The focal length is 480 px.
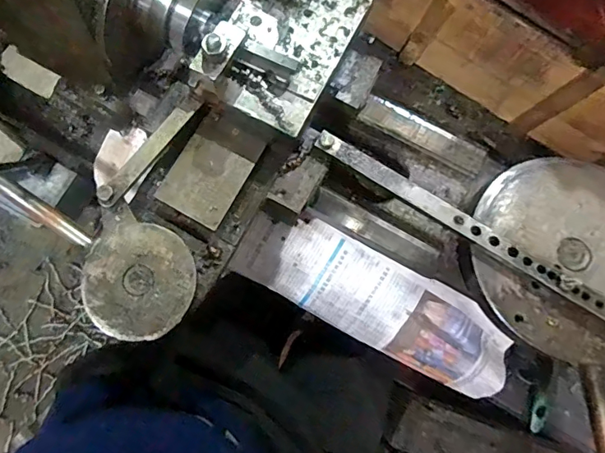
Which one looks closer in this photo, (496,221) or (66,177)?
(496,221)

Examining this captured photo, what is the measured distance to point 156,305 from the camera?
0.407 meters

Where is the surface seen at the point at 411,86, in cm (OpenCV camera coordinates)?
(14.6, -19.7, 68.6)

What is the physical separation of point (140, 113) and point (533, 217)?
411 millimetres

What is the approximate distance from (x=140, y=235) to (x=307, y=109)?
188 mm

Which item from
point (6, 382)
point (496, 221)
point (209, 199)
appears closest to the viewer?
point (209, 199)

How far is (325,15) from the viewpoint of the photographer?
18.04 inches

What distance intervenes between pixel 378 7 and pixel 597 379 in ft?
1.537

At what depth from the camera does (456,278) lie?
52.1cm

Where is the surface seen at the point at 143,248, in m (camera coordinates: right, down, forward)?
(-0.143, 0.019, 0.417)

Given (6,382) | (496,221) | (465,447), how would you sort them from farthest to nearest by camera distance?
(465,447)
(6,382)
(496,221)

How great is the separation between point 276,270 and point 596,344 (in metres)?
0.312

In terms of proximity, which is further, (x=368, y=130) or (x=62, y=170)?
(x=62, y=170)

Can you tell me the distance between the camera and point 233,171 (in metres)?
0.453

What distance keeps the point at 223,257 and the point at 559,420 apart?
443 mm

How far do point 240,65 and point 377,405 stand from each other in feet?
1.421

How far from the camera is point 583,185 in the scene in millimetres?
518

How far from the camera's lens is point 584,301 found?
1.600ft

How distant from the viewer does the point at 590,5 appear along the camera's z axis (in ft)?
1.580

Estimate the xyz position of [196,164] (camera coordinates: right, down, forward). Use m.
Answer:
(-0.103, -0.060, 0.450)

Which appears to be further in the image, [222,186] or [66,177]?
[66,177]

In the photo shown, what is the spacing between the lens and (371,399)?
0.620 metres

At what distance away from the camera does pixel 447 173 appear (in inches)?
21.66
